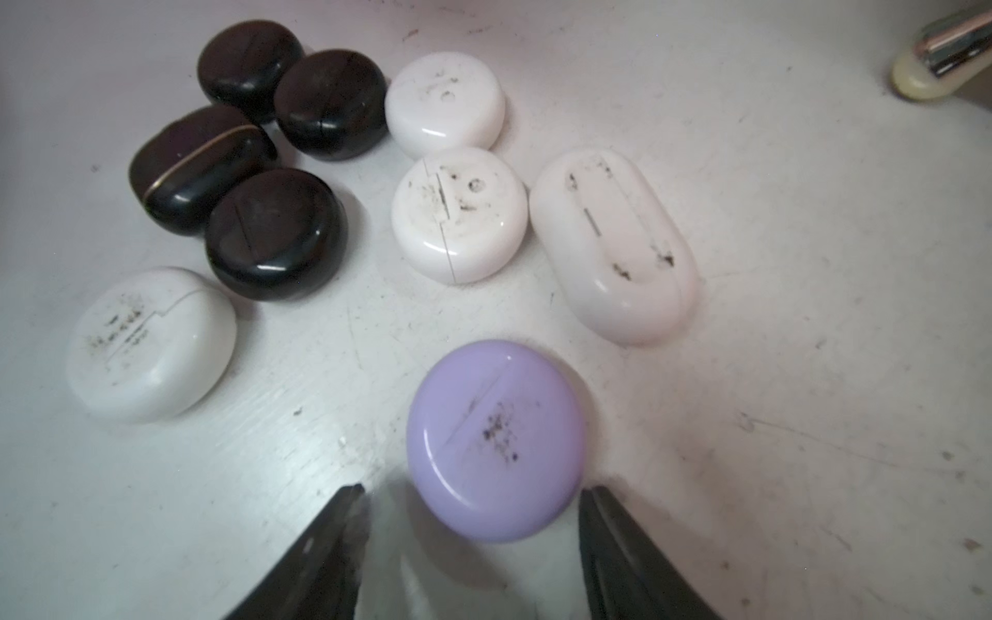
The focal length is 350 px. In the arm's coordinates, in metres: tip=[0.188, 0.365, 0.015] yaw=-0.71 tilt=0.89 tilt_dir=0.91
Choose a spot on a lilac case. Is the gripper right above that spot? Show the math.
Lilac case: pixel (497, 440)
Going straight down, the gripper lands at: (481, 507)
Offset right in the picture ≈ 0.005 m
Offset up in the picture ≈ 0.015 m
Picture right, in the arm's axes = (cos(yaw), sin(yaw)) = (cos(-0.71), sin(-0.71)) = (0.758, -0.652)
Picture up, in the arm's axes = (-sin(yaw), cos(yaw)) = (0.652, 0.758)
Move = offset right × picture right + offset up × picture up = 0.005 × (0.758, -0.652) + 0.015 × (0.652, 0.758) = (0.014, 0.008) m
Goal = tip + move = (0.188, 0.365) + (0.014, 0.008) = (0.202, 0.373) m
Length of the move = √(0.014² + 0.008²) = 0.016 m
Lined up (within 0.02 m)? 0.016 < 0.02, so yes
